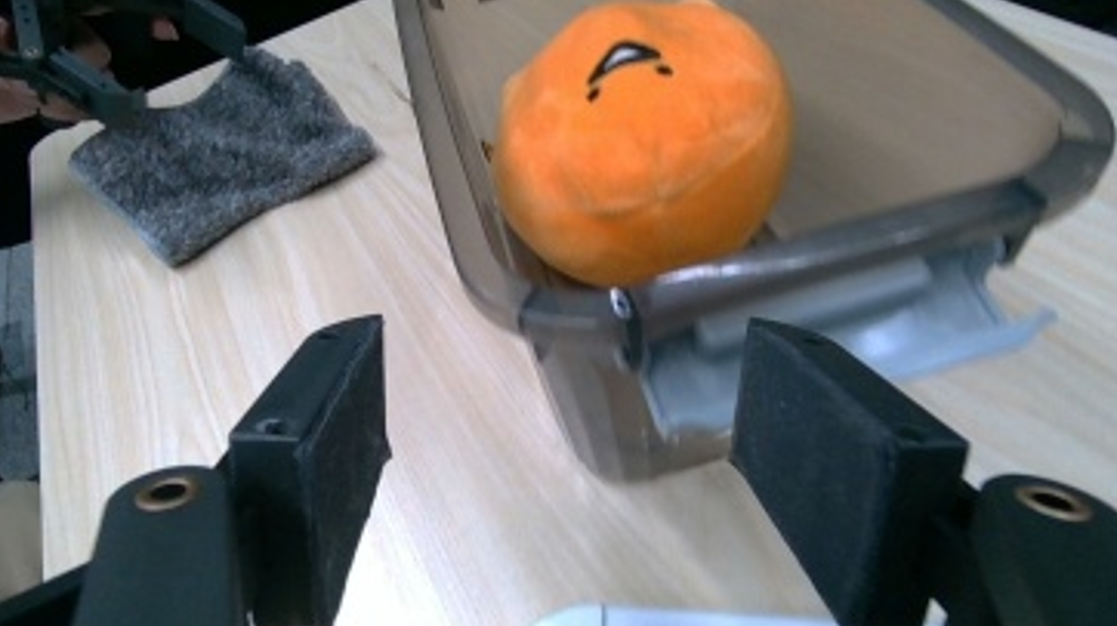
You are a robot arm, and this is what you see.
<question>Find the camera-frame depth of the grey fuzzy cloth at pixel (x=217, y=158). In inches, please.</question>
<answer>The camera is separated from the grey fuzzy cloth at pixel (x=217, y=158) by 15.7 inches.</answer>
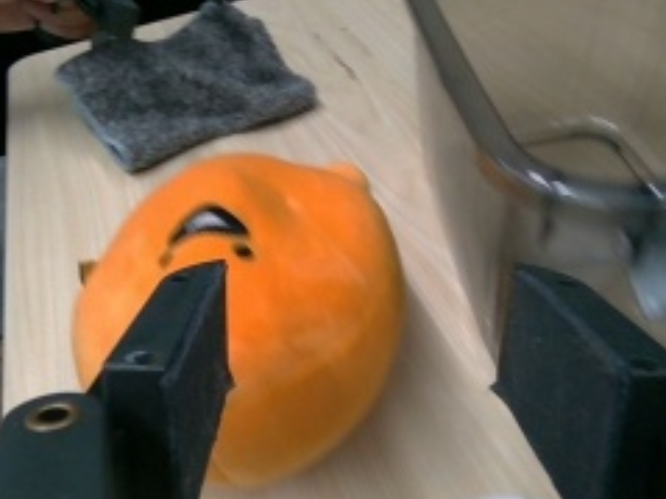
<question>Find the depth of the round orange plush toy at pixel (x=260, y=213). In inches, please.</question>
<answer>The camera is separated from the round orange plush toy at pixel (x=260, y=213) by 7.9 inches.</answer>
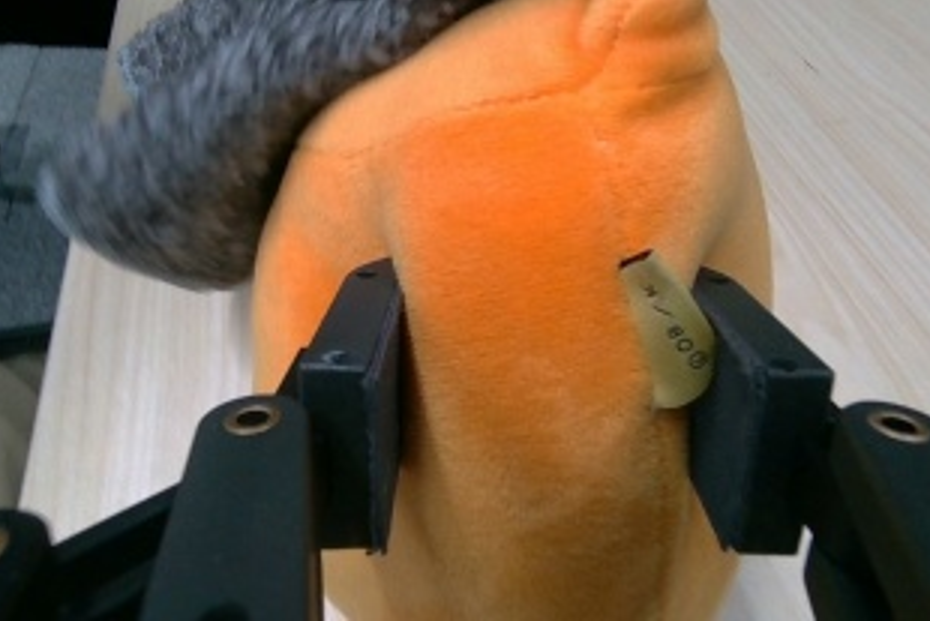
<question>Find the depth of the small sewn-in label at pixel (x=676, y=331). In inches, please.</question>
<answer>The camera is separated from the small sewn-in label at pixel (x=676, y=331) by 3.1 inches.</answer>
